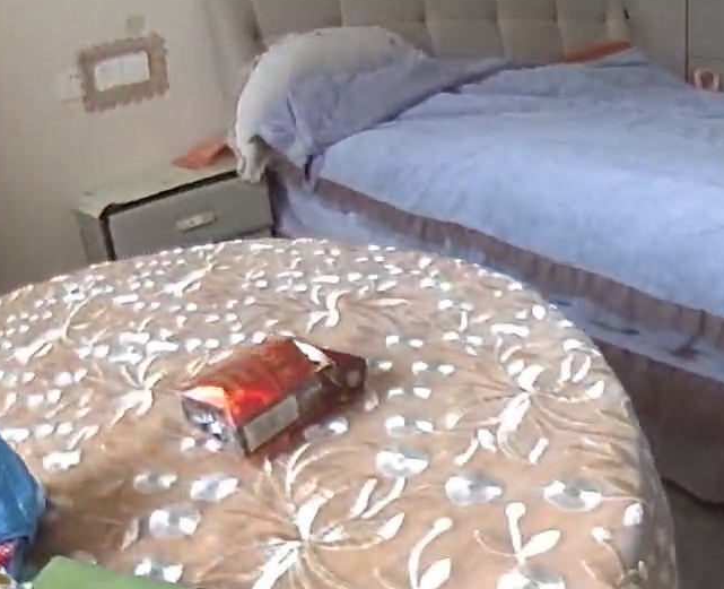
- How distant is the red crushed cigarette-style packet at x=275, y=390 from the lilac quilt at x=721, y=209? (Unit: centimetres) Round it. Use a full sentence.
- The Euclidean distance from the lilac quilt at x=721, y=209 to the red crushed cigarette-style packet at x=275, y=390 measures 77 cm.
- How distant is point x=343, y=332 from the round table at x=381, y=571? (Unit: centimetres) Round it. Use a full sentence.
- The Euclidean distance from the round table at x=381, y=571 to point x=343, y=332 measures 24 cm.
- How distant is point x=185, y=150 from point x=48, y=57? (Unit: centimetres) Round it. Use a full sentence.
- The Euclidean distance from point x=48, y=57 to point x=185, y=150 measures 54 cm.
